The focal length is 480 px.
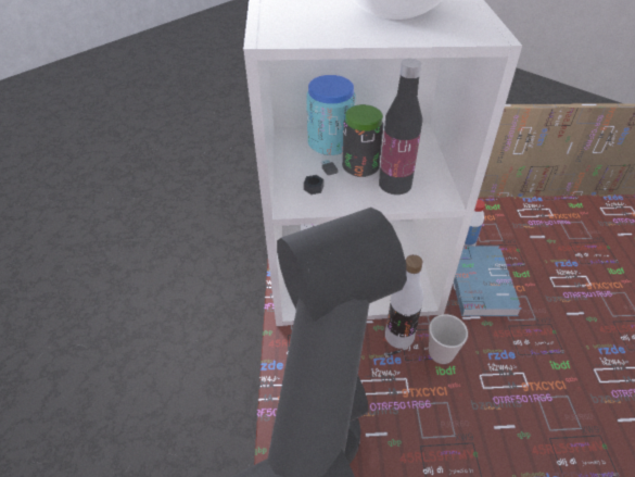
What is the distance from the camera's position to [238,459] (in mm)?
1498

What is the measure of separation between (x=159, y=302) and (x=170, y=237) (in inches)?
13.63

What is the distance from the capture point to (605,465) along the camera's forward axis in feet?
2.654

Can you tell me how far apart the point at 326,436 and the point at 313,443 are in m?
0.013

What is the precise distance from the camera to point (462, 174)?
31.70 inches

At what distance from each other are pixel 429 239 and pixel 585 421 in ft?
1.464

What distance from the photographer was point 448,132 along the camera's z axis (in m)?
0.866

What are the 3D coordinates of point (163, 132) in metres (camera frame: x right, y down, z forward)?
(-0.851, -0.593, 2.696)

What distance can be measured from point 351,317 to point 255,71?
342 millimetres

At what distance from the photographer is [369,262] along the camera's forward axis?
0.441m

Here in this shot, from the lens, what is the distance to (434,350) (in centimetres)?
91.9

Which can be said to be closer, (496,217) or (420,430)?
(420,430)

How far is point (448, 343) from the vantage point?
96.8cm

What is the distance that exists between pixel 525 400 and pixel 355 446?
1.105ft

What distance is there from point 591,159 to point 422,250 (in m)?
0.744

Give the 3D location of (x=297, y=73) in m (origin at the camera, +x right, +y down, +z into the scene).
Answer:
(-0.036, -0.311, 0.894)

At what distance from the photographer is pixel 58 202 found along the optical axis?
2298 mm

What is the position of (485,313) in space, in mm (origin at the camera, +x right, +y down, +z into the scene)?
(359, 159, 1014)

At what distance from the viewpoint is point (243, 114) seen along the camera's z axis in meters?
2.820
